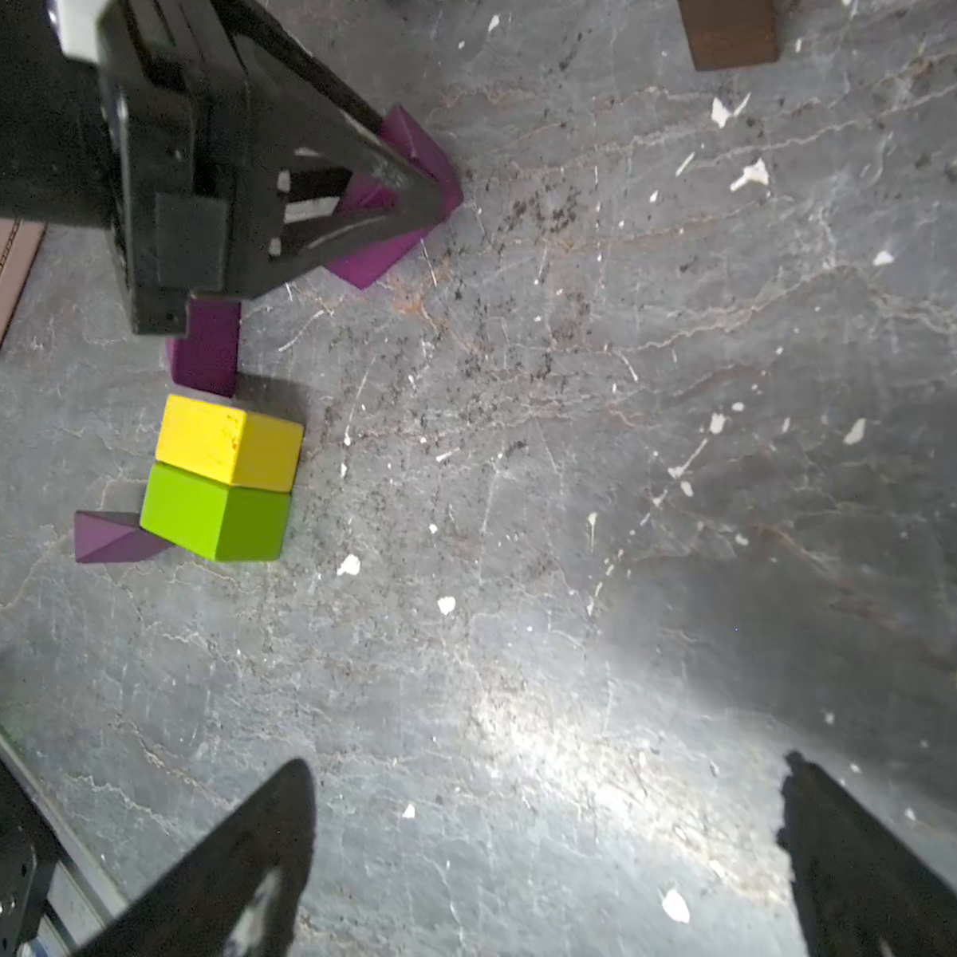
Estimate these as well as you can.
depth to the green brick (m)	0.221
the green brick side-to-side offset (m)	0.138 left
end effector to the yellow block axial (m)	0.139
